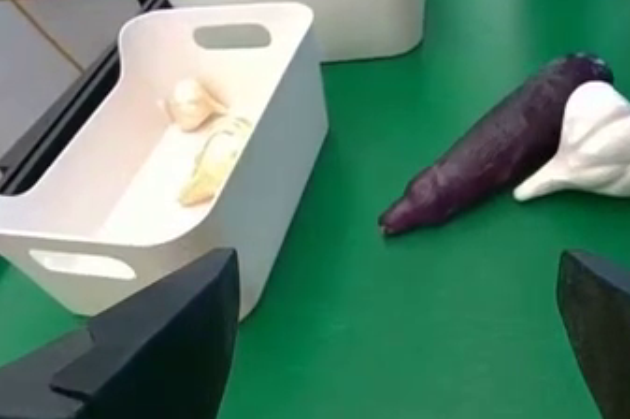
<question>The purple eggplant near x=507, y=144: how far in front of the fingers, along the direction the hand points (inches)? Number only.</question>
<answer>8.7</answer>
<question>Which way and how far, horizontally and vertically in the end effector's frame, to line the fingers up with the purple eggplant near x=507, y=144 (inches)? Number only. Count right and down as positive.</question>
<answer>(3.0, 1.6)</answer>
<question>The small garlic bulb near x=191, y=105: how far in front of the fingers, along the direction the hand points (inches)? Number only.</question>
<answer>12.5</answer>
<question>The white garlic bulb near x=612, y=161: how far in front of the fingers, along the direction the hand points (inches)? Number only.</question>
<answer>7.3</answer>
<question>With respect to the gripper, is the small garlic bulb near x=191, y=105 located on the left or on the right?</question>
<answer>left</answer>
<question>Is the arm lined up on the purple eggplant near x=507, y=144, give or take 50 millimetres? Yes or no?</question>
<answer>no</answer>
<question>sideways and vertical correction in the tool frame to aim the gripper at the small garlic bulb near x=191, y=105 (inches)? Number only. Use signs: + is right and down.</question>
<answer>(-4.8, 1.6)</answer>
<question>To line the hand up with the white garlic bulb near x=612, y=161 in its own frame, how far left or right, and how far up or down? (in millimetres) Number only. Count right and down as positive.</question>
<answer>(118, 37)</answer>
